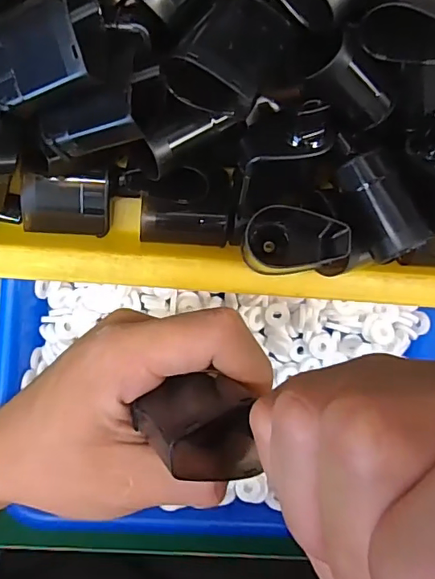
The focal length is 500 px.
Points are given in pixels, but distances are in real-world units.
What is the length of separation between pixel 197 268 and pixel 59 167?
0.247 ft

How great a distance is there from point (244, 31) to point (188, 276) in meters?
0.104

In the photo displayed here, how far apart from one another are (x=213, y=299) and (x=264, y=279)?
53 millimetres

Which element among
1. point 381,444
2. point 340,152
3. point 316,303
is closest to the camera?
point 381,444

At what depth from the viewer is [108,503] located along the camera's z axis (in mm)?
177

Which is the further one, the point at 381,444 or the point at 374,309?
the point at 374,309

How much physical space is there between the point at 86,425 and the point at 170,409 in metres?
0.030

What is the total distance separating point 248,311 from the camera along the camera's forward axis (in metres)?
0.274

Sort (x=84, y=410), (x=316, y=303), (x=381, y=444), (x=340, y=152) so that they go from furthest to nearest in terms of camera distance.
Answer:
(x=316, y=303), (x=340, y=152), (x=84, y=410), (x=381, y=444)

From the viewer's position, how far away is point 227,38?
0.173 m

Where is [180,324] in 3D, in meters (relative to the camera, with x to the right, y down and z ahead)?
(-0.013, 0.011, 0.166)

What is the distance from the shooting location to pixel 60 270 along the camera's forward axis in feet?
0.706

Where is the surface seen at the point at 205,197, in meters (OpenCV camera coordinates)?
(-0.006, -0.043, 0.228)

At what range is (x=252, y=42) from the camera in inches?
6.96

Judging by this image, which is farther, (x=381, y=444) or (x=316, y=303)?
(x=316, y=303)

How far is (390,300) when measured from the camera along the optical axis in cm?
23.9

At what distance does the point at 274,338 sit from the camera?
0.937ft

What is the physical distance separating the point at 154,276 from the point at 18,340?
0.090 metres

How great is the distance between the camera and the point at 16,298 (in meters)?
0.253

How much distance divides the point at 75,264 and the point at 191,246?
56 millimetres

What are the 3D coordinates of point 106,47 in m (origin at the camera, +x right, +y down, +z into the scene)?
(-0.041, -0.088, 0.172)

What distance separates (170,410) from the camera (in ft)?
0.563
